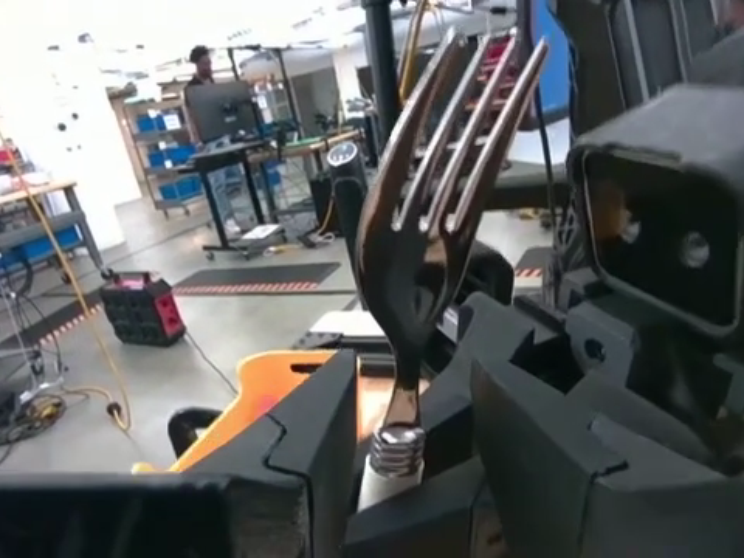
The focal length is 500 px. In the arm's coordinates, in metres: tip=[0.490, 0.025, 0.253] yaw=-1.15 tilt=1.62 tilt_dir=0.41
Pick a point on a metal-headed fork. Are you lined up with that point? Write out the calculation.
Metal-headed fork: pixel (406, 287)
Spot straight below the gripper: (416, 371)
Offset right in the picture ≈ 0.001 m
Offset up in the picture ≈ -0.002 m
Picture right, in the arm's axes = (cos(yaw), sin(yaw)) = (cos(-1.15), sin(-1.15)) = (0.408, -0.913)
Picture up, in the arm's axes = (-sin(yaw), cos(yaw)) = (0.913, 0.408)
Move = offset right × picture right + offset up × picture up = 0.001 × (0.408, -0.913) + (-0.002) × (0.913, 0.408) = (-0.001, -0.002) m
Target = tip + move = (0.490, 0.025) + (-0.001, -0.002) = (0.489, 0.023) m
Length of the move = √((-0.001)² + (-0.002)²) = 0.002 m
Lined up (within 0.02 m)? 0.002 < 0.02, so yes
